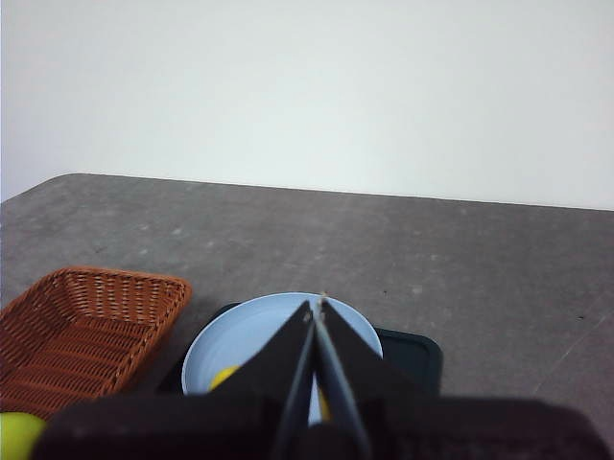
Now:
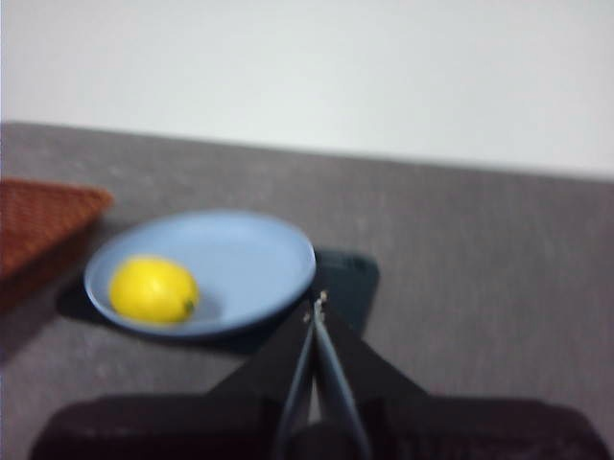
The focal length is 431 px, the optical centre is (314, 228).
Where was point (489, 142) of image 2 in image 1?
[536, 182]
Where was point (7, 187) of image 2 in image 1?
[95, 279]
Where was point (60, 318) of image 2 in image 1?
hidden
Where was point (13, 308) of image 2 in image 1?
hidden
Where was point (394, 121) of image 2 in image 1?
[439, 165]
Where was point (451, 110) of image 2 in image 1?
[496, 153]
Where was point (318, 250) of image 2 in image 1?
[380, 329]
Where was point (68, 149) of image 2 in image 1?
[131, 208]
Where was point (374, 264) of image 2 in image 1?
[435, 347]
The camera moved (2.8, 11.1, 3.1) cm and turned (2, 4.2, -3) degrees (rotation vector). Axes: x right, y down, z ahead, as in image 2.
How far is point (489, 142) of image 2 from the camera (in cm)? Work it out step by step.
In image 1: (536, 182)
Lens distortion: small
Corrected for the turn = (536, 182) rotated by (-2, -4.2, 3) degrees = (499, 209)
Shift in y = 209 - 142 = 67 px
Pixels from centre = 209 - 228 = -19 px
Depth = (focal length × move down - pixels from centre × move ahead) / shift = (431 × 11.1 - (-19) × 3.1) / 67 = (4784.1 - (-58.9)) / 67 = 4843 / 67 = 72.3 cm
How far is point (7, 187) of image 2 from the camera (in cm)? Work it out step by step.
In image 1: (95, 279)
Lens distortion: small
Corrected for the turn = (95, 279) rotated by (-2, -4.2, 3) degrees = (50, 284)
Shift in y = 284 - 187 = 97 px
Pixels from centre = 284 - 228 = 56 px
Depth = (focal length × move down - pixels from centre × move ahead) / shift = (431 × 11.1 - 56 × 3.1) / 97 = (4784.1 - 173.6) / 97 = 4610.5 / 97 = 47.5 cm
